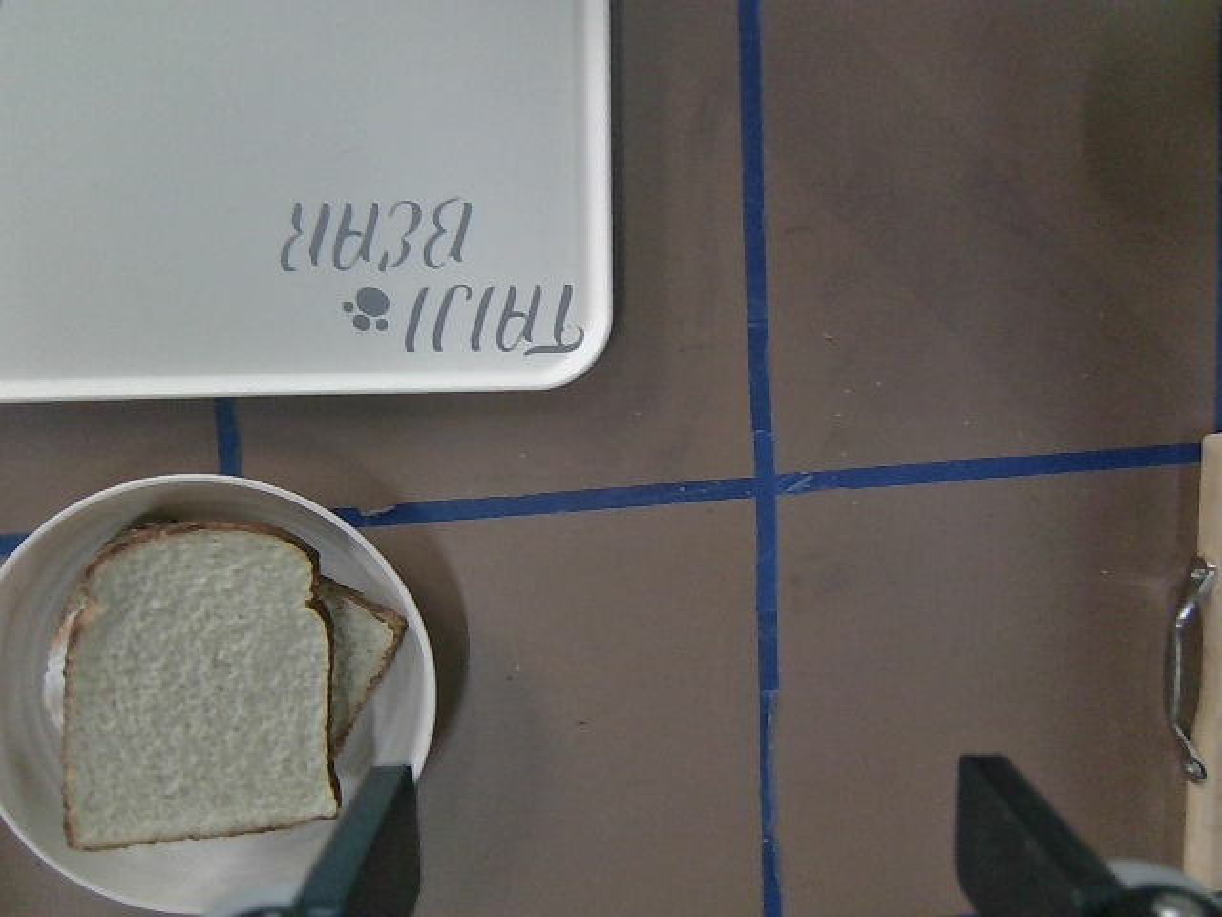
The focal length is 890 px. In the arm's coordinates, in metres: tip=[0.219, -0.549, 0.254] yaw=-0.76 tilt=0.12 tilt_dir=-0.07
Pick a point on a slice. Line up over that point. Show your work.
Slice: pixel (197, 673)
Going straight down, the gripper lands at: (590, 564)
Offset right in the image ≈ -0.166 m
Offset up in the image ≈ -0.033 m
Image right, in the arm's axes = (cos(yaw), sin(yaw)) = (cos(-0.76), sin(-0.76)) = (0.725, -0.689)
Image up, in the arm's axes = (-sin(yaw), cos(yaw)) = (0.689, 0.725)
Move = offset right × image right + offset up × image up = -0.166 × (0.725, -0.689) + (-0.033) × (0.689, 0.725) = (-0.143, 0.090) m
New position = tip + move = (0.219, -0.549) + (-0.143, 0.090) = (0.076, -0.459) m
Distance to move = √((-0.143)² + 0.090²) = 0.169 m
Lined up already (within 0.02 m)? 0.169 ≥ 0.02, so no
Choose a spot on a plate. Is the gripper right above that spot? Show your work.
Plate: pixel (184, 877)
Going straight down, the gripper lands at: (590, 564)
Offset right in the image ≈ -0.191 m
Offset up in the image ≈ -0.137 m
Image right, in the arm's axes = (cos(yaw), sin(yaw)) = (cos(-0.76), sin(-0.76)) = (0.725, -0.689)
Image up, in the arm's axes = (-sin(yaw), cos(yaw)) = (0.689, 0.725)
Move = offset right × image right + offset up × image up = -0.191 × (0.725, -0.689) + (-0.137) × (0.689, 0.725) = (-0.233, 0.032) m
New position = tip + move = (0.219, -0.549) + (-0.233, 0.032) = (-0.014, -0.517) m
Distance to move = √((-0.233)² + 0.032²) = 0.235 m
Lined up (within 0.02 m)? 0.235 ≥ 0.02, so no
